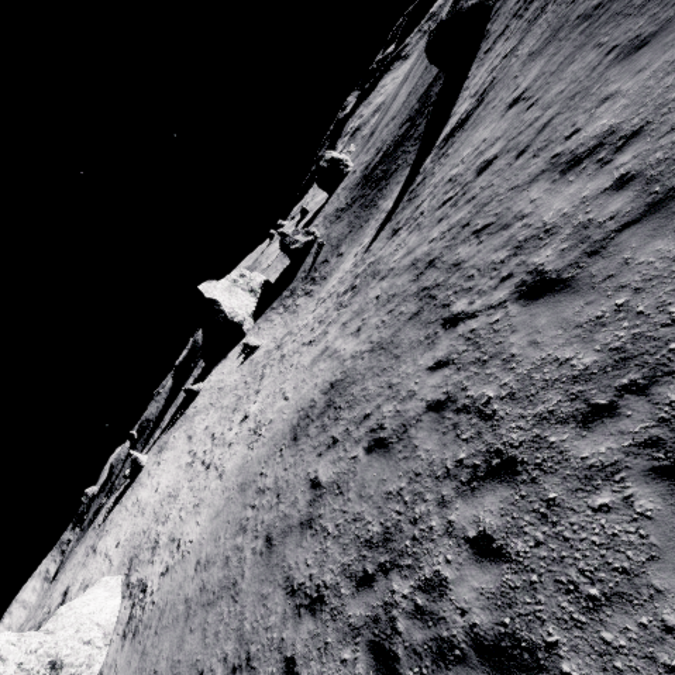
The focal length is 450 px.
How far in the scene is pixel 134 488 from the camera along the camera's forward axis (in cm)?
3429

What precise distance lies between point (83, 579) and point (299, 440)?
21.2 meters

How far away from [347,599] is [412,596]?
1.52 metres

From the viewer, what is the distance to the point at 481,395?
23.2 feet

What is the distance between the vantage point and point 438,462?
695cm

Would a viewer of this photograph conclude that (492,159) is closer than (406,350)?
No

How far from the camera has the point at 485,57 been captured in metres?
28.6

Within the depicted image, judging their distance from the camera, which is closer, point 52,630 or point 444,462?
point 444,462

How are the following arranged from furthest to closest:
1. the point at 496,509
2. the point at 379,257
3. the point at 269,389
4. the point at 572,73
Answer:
the point at 269,389
the point at 379,257
the point at 572,73
the point at 496,509

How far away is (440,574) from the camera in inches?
218

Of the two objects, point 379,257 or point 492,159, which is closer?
point 492,159

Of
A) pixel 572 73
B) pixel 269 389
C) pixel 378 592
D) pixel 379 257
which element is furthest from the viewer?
pixel 269 389

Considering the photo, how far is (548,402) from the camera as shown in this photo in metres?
5.78

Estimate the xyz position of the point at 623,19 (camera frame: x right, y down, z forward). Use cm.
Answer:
(629, -696, 1087)

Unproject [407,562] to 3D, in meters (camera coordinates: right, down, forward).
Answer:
(0.99, 3.19, 6.15)

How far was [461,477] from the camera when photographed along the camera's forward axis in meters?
6.31

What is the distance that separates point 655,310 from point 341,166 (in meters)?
67.4

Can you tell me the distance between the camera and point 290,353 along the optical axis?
27440 millimetres

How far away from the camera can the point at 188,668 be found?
32.4 feet

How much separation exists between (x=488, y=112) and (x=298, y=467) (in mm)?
15578

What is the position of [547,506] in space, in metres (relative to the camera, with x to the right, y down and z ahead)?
(2.27, 1.85, 4.85)

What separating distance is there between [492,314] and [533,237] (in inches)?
68.4

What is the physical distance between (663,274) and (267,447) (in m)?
13.3
